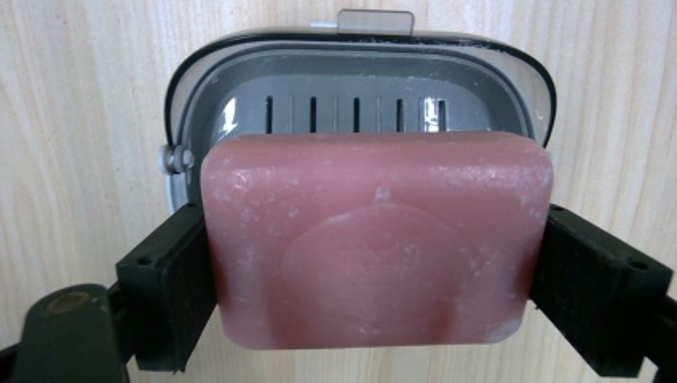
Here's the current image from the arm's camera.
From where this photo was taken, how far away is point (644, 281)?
Approximately 62 mm.
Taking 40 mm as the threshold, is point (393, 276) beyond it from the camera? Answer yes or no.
yes
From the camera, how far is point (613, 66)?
About 161 mm.
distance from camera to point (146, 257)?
Its depth is about 66 mm.
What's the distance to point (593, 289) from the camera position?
68 mm.
